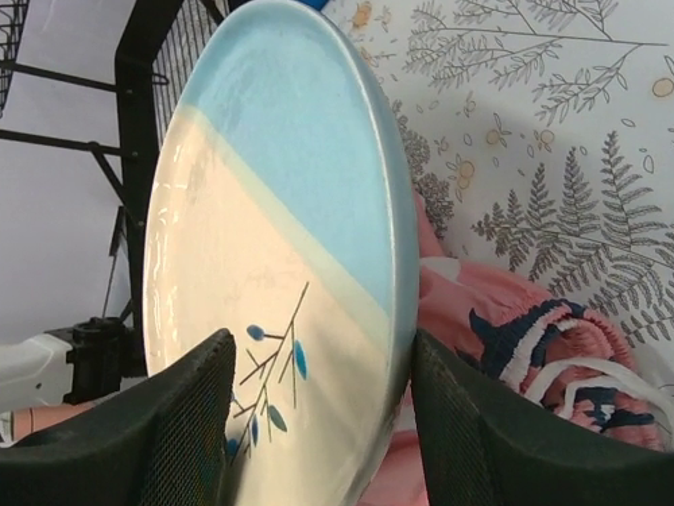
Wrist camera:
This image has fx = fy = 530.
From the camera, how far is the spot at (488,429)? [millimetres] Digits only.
78
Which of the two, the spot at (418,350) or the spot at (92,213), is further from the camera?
spot at (92,213)
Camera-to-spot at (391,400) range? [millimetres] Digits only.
133
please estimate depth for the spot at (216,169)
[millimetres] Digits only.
244
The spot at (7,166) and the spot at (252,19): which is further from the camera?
spot at (7,166)
